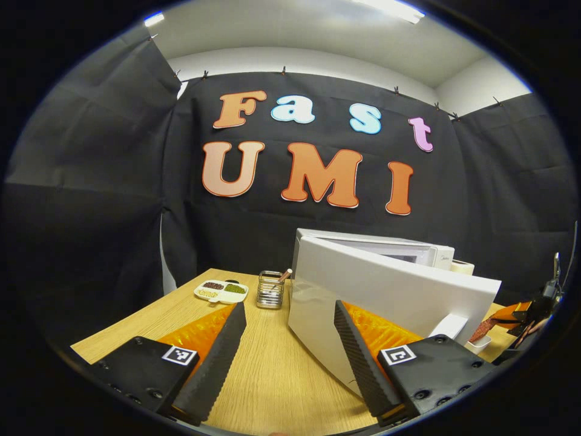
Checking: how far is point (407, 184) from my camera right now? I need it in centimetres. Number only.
92.2
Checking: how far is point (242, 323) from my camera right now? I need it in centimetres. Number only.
13.1
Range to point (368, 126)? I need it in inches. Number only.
36.1
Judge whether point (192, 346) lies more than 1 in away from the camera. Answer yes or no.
Yes
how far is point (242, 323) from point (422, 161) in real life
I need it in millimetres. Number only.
1255
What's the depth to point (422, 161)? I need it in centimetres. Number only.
92.9
